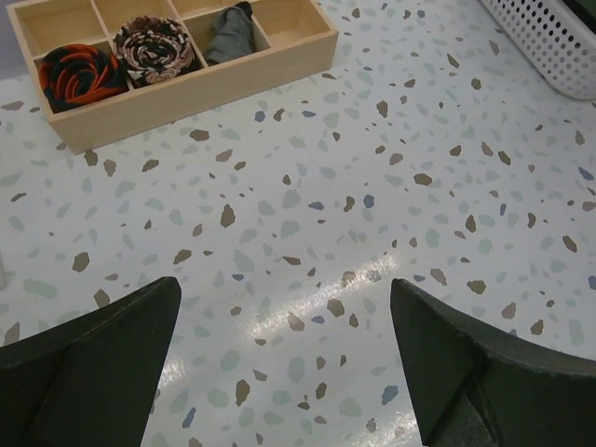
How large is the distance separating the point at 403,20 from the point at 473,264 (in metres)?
0.352

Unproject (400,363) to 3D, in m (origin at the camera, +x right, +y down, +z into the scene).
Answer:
(0.088, 0.125, 0.329)

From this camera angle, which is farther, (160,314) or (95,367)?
(160,314)

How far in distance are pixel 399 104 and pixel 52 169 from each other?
1.282 feet

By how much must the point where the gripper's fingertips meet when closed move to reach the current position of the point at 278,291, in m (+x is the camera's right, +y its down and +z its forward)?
(-0.015, 0.036, 0.194)

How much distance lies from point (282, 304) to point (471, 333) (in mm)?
261

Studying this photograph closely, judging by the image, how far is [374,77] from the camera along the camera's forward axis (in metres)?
0.455

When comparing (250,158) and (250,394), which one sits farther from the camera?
(250,158)

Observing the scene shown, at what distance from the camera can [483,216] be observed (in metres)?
0.397

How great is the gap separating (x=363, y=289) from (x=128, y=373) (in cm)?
27.1

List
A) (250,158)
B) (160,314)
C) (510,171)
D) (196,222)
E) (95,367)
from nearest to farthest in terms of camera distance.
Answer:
(95,367)
(160,314)
(196,222)
(250,158)
(510,171)

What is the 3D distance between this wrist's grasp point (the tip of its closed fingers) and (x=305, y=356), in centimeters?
19.7

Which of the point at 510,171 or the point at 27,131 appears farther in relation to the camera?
the point at 510,171

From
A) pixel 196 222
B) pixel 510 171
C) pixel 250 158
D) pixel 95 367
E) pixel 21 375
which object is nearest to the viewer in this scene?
pixel 21 375

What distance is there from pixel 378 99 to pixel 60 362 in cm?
43.5

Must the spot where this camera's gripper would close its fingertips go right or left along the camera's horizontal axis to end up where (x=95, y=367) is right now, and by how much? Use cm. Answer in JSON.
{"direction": "left", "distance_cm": 4.2}

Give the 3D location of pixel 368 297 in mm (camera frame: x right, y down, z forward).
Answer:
(62, 68, 349)

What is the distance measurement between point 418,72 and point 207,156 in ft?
0.959

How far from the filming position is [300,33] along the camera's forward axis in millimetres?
459

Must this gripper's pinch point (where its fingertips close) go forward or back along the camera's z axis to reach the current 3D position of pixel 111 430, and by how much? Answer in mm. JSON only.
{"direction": "back", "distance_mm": 53}

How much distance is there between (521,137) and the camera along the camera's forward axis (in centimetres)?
44.5

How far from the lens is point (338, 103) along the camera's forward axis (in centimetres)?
43.3

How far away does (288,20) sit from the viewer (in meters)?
0.450

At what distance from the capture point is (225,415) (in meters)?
0.298

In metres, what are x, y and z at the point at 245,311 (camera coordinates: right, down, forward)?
(-0.054, 0.078, 0.331)

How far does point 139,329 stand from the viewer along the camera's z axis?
0.110 m

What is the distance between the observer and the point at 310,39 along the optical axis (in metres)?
0.396
